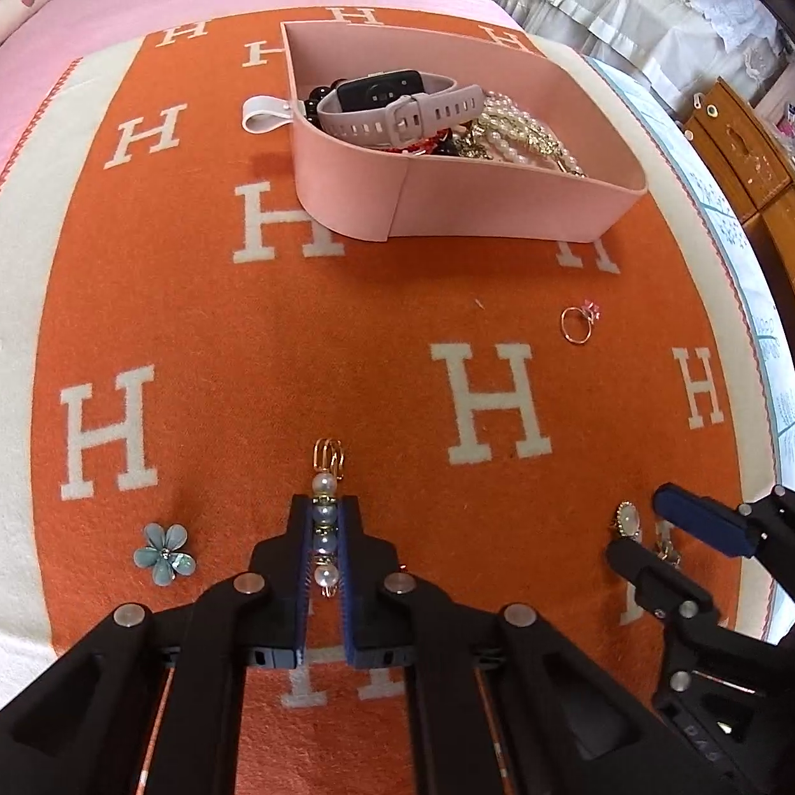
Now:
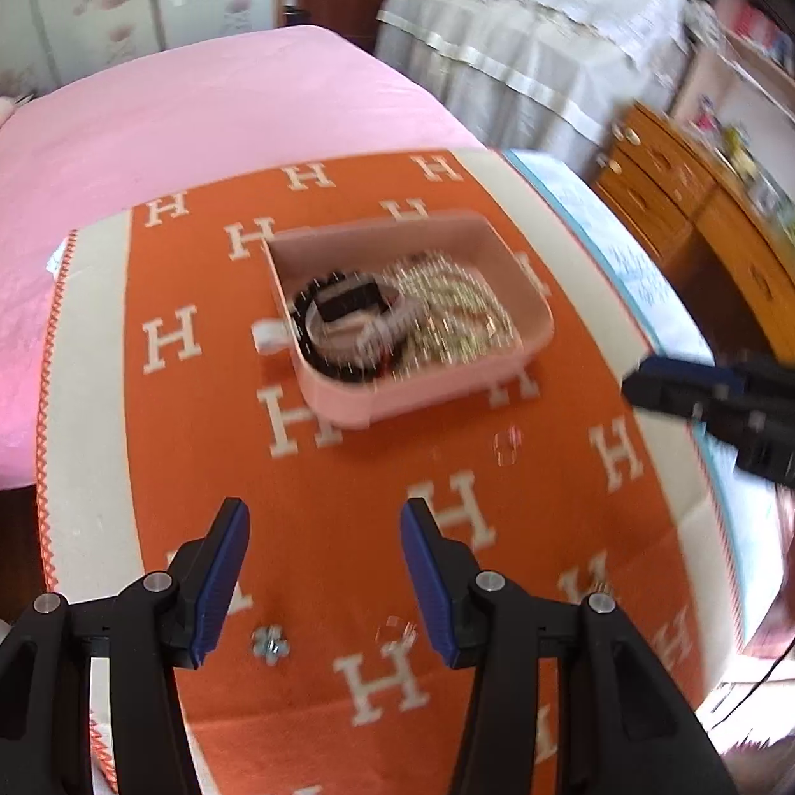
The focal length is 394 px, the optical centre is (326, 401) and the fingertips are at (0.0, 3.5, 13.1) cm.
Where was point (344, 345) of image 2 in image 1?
[367, 113]
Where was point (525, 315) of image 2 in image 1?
[609, 175]
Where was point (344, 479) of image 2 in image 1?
[337, 306]
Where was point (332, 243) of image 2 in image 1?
[368, 39]
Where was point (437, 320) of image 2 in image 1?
[495, 151]
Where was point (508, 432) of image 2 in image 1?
[579, 305]
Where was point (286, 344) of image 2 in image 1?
[287, 121]
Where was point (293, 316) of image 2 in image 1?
[304, 102]
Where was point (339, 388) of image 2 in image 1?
[351, 156]
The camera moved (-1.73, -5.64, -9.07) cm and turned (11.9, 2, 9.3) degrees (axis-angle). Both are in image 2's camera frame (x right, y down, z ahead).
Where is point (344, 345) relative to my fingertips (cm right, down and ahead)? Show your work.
Same point in image 1: (367, 113)
Lens distortion: too large to triangulate
Estimated depth ≈ 24.7 cm
Right of the camera = (x − centre x) × depth ÷ focal length = (344 − 326) × 24.7 ÷ 394 = 1.1 cm
Down from the camera = (y − centre y) × depth ÷ focal length = (345 − 401) × 24.7 ÷ 394 = -3.5 cm
Offset = (right, down, depth) − fingertips = (1.1, -3.5, 24.7) − (0.0, 3.5, 13.1) = (1.1, -7.0, 11.6) cm
Would closing now pinch that exact spot? no
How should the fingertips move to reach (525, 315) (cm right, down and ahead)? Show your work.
Same point in image 1: (609, 175)
Lens distortion: too large to triangulate
Estimated depth ≈ 29.0 cm
Right of the camera ≈ 16.4 cm
Down from the camera ≈ -7.1 cm
Offset = (right, down, depth) − fingertips = (16.4, -7.1, 29.0) − (0.0, 3.5, 13.1) = (16.4, -10.6, 15.9) cm
Would closing now pinch that exact spot? no
